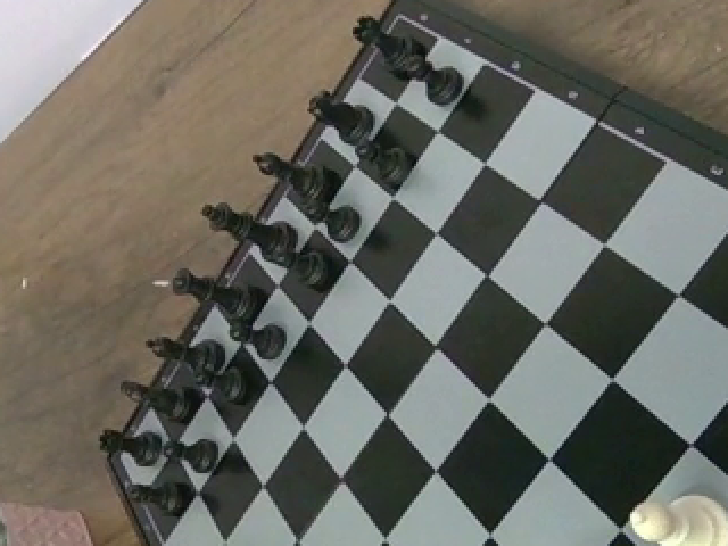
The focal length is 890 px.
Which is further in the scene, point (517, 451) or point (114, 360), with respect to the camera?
point (114, 360)

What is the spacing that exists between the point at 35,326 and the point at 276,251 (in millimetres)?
278

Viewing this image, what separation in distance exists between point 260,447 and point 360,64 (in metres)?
0.177

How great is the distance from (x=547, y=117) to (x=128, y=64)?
1.259ft

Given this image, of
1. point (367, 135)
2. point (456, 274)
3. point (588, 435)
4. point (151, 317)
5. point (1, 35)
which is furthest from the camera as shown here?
point (1, 35)

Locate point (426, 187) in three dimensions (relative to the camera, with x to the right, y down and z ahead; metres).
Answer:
(0.024, -0.033, 0.354)

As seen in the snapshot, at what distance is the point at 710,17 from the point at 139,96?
0.389 m

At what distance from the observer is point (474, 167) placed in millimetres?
340

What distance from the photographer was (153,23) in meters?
0.611

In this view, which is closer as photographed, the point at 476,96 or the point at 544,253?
the point at 544,253

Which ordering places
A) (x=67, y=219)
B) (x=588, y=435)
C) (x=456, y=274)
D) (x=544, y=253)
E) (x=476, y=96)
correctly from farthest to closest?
(x=67, y=219) > (x=476, y=96) > (x=456, y=274) > (x=544, y=253) > (x=588, y=435)

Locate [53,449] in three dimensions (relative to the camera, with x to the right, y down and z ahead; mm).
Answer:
(-190, 108, 527)

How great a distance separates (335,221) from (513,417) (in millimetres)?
124

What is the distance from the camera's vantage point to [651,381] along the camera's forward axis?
10.39 inches

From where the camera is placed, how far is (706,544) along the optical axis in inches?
9.03

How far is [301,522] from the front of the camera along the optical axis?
34.3 cm

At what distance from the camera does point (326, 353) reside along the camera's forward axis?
14.31 inches

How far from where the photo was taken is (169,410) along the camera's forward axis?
41.3 centimetres

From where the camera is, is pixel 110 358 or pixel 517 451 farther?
pixel 110 358

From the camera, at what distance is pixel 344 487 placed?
333mm

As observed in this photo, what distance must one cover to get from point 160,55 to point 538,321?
382 millimetres

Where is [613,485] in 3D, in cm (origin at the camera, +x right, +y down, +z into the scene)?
(7.3, 6.2, 26.2)

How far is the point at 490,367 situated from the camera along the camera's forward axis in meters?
0.305
